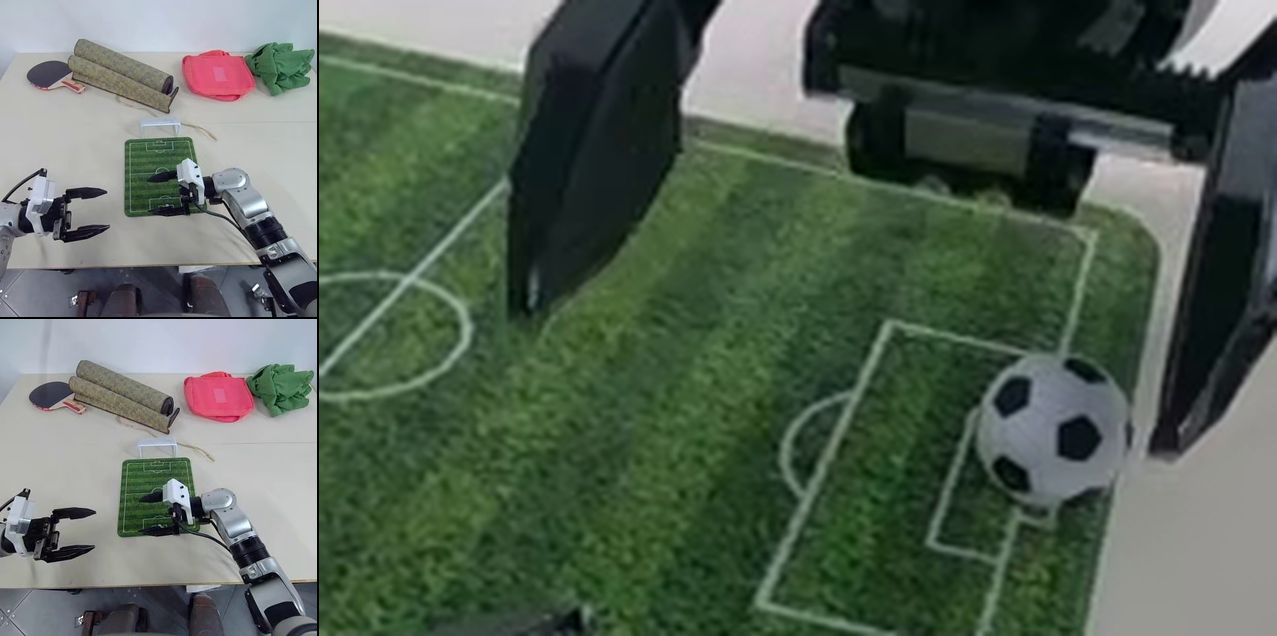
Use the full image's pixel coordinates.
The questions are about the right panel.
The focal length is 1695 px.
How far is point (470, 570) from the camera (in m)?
0.221
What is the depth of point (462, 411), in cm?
24.8
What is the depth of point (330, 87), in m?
0.324
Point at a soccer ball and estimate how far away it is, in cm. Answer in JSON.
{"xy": [1052, 425], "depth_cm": 25.0}
